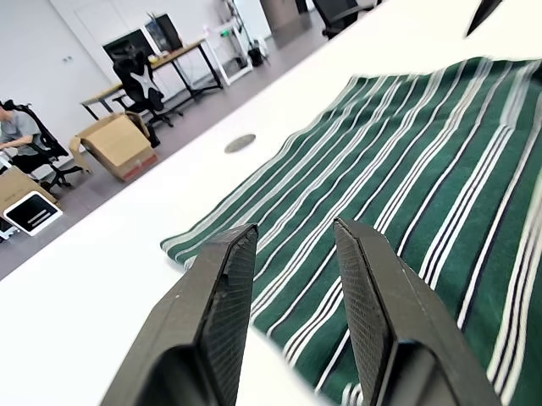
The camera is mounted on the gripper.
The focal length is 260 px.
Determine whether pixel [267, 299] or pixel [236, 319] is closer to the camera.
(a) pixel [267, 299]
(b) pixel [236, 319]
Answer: b
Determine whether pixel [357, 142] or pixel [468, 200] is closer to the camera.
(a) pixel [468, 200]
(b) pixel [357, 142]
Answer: a
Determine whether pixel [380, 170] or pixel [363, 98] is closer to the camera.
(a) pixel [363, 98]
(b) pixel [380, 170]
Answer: b
